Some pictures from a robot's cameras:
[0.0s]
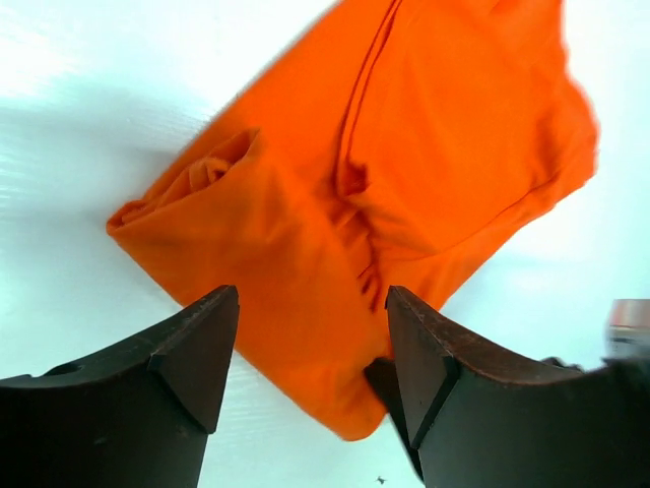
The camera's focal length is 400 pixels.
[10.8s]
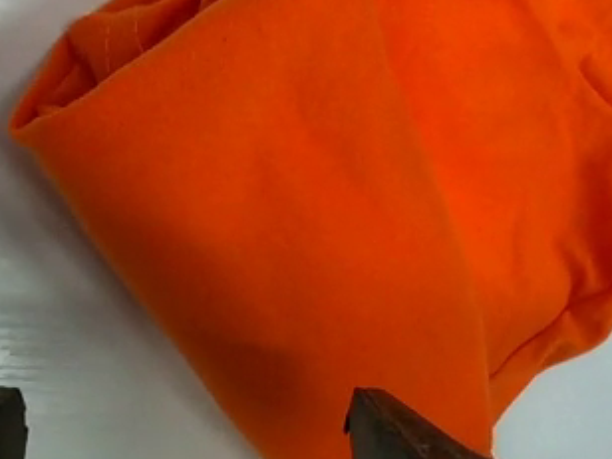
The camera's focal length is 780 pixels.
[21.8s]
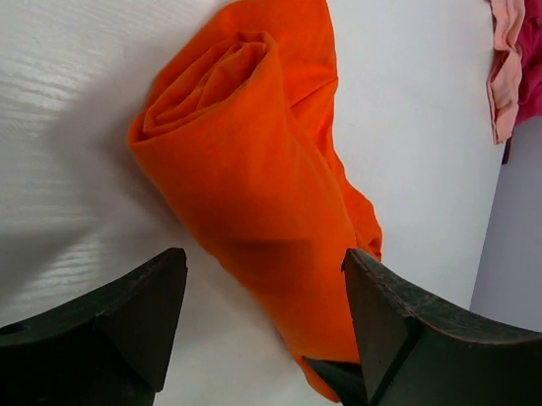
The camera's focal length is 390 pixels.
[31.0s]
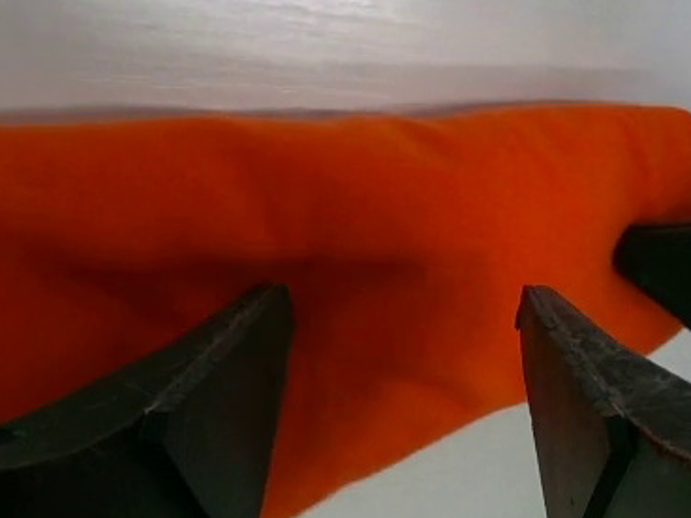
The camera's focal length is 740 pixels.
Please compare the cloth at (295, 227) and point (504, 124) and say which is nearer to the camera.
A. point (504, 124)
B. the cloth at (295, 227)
B. the cloth at (295, 227)
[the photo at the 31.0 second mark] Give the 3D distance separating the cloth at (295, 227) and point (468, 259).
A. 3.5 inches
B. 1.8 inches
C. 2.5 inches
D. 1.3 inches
B. 1.8 inches
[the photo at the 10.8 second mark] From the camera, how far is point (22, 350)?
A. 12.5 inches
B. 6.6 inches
B. 6.6 inches
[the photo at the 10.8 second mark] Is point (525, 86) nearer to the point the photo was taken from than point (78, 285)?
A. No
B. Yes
A. No
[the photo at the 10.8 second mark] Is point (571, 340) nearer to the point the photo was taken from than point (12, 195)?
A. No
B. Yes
A. No
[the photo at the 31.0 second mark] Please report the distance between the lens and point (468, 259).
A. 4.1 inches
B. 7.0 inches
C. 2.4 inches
B. 7.0 inches
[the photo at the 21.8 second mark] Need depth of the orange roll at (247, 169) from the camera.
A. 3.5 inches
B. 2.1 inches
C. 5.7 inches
C. 5.7 inches
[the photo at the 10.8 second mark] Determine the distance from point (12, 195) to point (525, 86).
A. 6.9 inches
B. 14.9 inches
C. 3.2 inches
A. 6.9 inches
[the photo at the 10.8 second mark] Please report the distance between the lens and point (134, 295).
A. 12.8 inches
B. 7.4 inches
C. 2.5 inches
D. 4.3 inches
B. 7.4 inches
